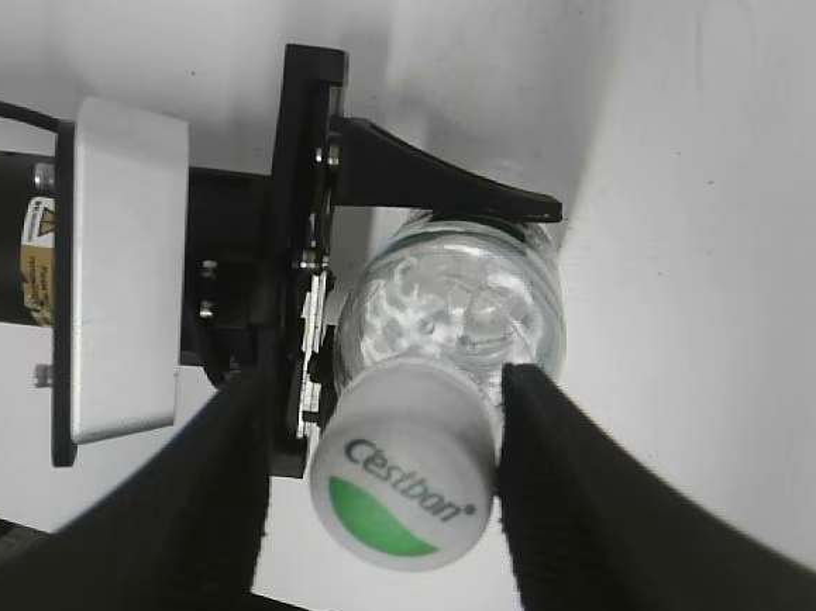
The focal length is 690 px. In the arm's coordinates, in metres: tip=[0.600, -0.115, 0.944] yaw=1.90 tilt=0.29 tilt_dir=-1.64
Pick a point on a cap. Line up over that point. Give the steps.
Cap: pixel (399, 487)
Where the gripper would land: (383, 423)
Offset right in the picture ≈ 0.005 m
Offset up in the picture ≈ -0.004 m
Picture right, in the arm's axes = (cos(yaw), sin(yaw)) = (cos(1.90), sin(1.90)) = (-0.323, 0.946)
Picture up, in the arm's axes = (-sin(yaw), cos(yaw)) = (-0.946, -0.323)
Move = offset right × picture right + offset up × picture up = 0.005 × (-0.323, 0.946) + (-0.004) × (-0.946, -0.323) = (0.002, 0.006) m
Target = tip + move = (0.600, -0.115) + (0.002, 0.006) = (0.602, -0.109) m
Distance to move = √(0.002² + 0.006²) = 0.006 m
Lined up before the move (within 0.02 m)? 0.006 < 0.02, so yes
